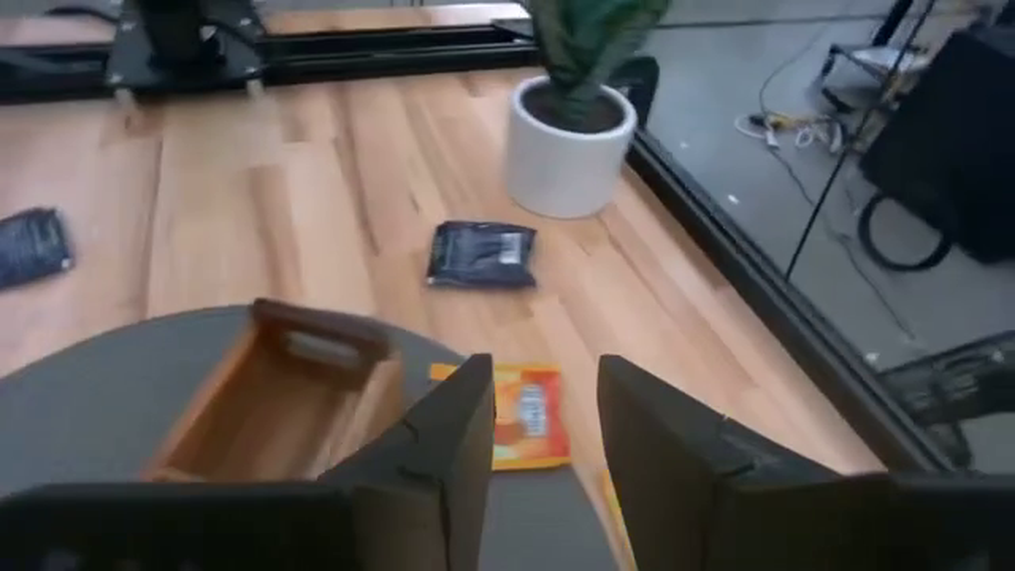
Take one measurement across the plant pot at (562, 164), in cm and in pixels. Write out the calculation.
True size ≈ 8.9 cm
Edges: (508, 140), (623, 159)
Apparent size = √((623 - 508)² + (159 - 140)²) = 117 px
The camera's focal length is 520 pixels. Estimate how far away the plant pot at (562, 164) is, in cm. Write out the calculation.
Distance = focal length × true size / apparent size = 520 × 8.9 / 117 = 39.6 cm
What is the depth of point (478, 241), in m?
0.37
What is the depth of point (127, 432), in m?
0.26
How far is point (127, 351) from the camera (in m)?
0.29
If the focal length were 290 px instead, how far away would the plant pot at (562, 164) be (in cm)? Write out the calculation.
Distance = focal length × true size / apparent size = 290 × 8.9 / 117 = 22.1 cm
